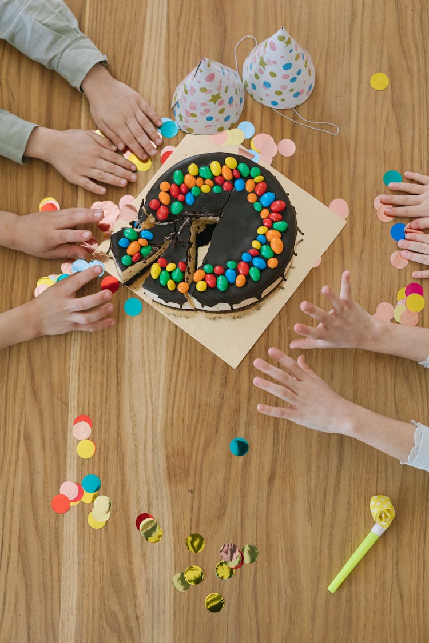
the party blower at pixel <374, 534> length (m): 0.145
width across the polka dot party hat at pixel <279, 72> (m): 0.105
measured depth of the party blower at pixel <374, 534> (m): 1.097
